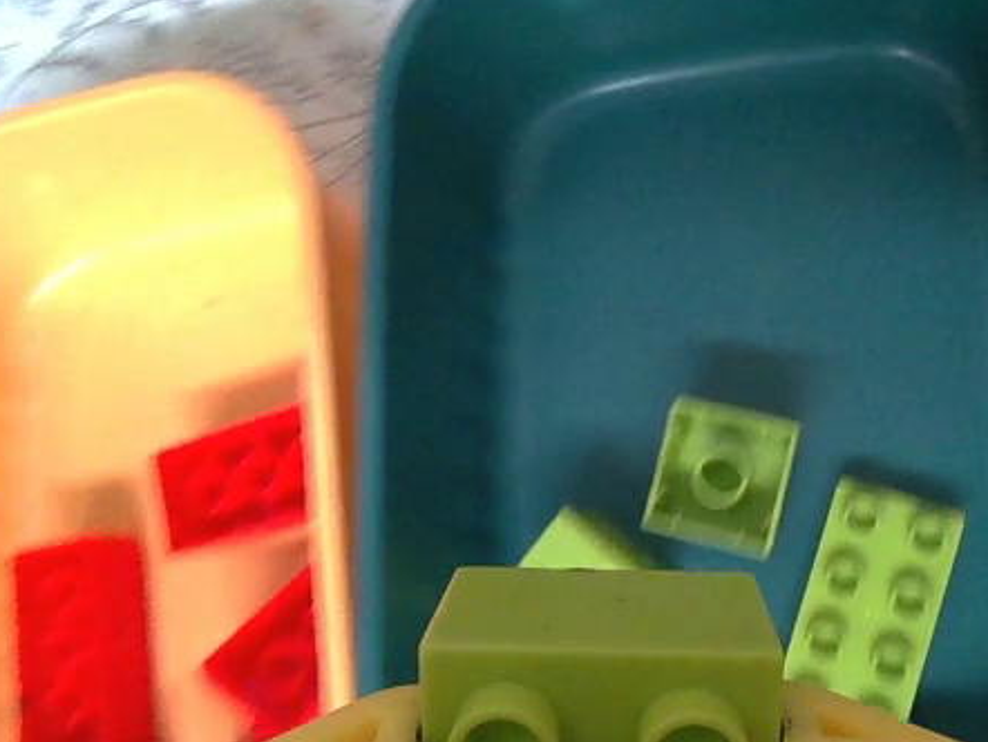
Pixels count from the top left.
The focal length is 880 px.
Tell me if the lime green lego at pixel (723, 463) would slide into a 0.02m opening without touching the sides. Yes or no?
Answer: no
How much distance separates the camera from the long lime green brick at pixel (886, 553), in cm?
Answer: 21.5cm
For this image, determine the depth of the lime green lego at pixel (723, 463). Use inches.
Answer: 8.5in
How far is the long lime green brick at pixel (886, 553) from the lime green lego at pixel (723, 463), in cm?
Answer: 4.6cm
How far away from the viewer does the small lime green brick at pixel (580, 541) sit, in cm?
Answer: 21.3cm
